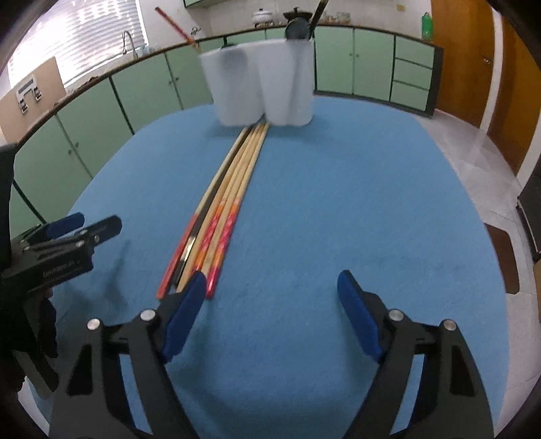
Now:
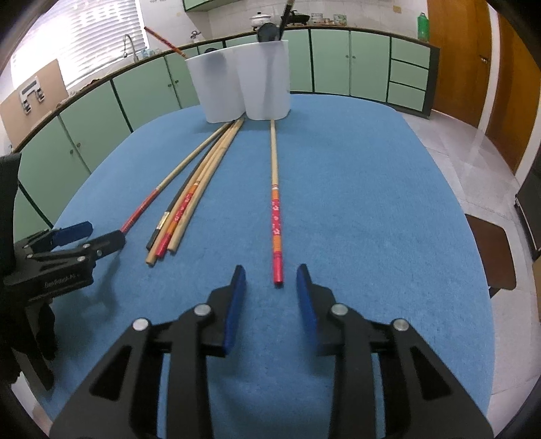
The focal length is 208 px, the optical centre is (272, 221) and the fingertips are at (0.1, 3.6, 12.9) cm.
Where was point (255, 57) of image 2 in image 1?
[282, 55]
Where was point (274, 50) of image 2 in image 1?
[302, 49]
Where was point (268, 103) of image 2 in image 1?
[292, 107]
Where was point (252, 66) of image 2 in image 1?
[276, 66]
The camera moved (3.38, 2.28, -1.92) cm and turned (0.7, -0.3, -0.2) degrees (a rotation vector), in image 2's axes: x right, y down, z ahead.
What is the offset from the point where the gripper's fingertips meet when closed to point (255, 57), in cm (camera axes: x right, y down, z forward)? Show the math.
Same point in image 1: (282, 55)
Lens distortion: too large to triangulate
Estimated depth ~ 20.6 cm
Right of the camera ~ -2.1 cm
Down from the camera ~ -21.2 cm
From the fingertips = (right, down, depth) - fingertips = (-2.1, -21.2, 20.6) - (0.1, 3.6, 12.9) = (-2.2, -24.8, 7.7) cm
Between the fingers? no
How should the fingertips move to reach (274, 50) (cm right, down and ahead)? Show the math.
Same point in image 1: (302, 49)
Lens distortion: too large to triangulate
Estimated depth ~ 19.8 cm
Right of the camera ~ 0.3 cm
Down from the camera ~ -21.9 cm
From the fingertips = (right, down, depth) - fingertips = (0.3, -21.9, 19.8) - (0.1, 3.6, 12.9) = (0.2, -25.5, 6.9) cm
Between the fingers? no
